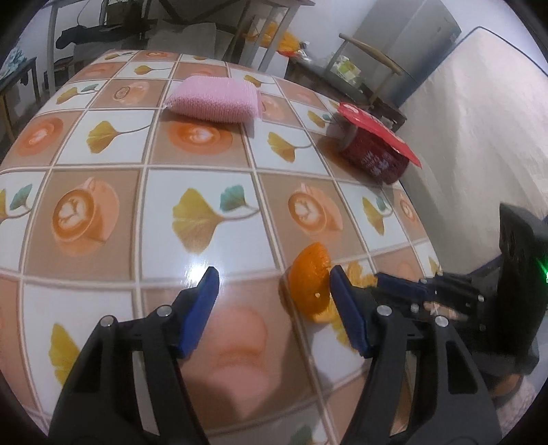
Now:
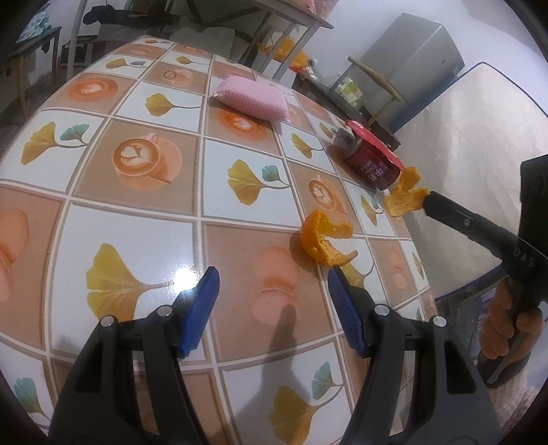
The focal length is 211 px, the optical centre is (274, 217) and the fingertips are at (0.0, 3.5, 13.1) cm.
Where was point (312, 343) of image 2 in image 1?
[288, 409]
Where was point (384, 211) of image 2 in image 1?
[393, 210]
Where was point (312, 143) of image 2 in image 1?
[296, 140]
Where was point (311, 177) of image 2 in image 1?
[292, 190]
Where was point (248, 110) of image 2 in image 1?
[207, 115]
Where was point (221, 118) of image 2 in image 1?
[173, 135]
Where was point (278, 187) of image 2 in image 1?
[242, 216]
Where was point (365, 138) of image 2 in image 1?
[362, 125]
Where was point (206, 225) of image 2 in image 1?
[146, 293]
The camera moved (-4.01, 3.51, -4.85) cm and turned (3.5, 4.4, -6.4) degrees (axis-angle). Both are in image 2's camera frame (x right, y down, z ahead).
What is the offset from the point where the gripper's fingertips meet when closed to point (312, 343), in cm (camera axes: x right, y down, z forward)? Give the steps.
Match in image 1: (288, 409)
Lens distortion: too large to triangulate
Depth ≈ 13.1 cm
Right of the camera ≈ 2.7 cm
Down from the camera ≈ 9.1 cm
Offset = (right, down, depth) - fingertips = (2.7, 9.1, 13.1) - (0.0, 3.5, 13.1) = (2.7, 5.6, 0.0) cm
Between the fingers? no
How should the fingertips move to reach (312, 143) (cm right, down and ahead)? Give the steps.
Match in image 1: (296, 140)
Lens distortion: small
Corrected for the turn = (296, 140) rotated by (-3.5, -4.4, 6.4) degrees = (287, 157)
Parallax in x = 287 - 312 = -25 px
Pixels from centre = 287 - 274 = 13 px
Depth = (focal length * move right - pixels from centre * move ahead) / parallax = (211 * (-4.01) - 13 * (-4.85)) / (-25) = (-846.11 - (-63.05)) / (-25) = -783.06 / (-25) = 31.3 cm
Right of the camera ≈ 5.9 cm
Down from the camera ≈ -11.7 cm
Offset = (right, down, depth) - fingertips = (5.9, -11.7, 31.3) - (0.0, 3.5, 13.1) = (5.9, -15.2, 18.2) cm
Between the fingers? no
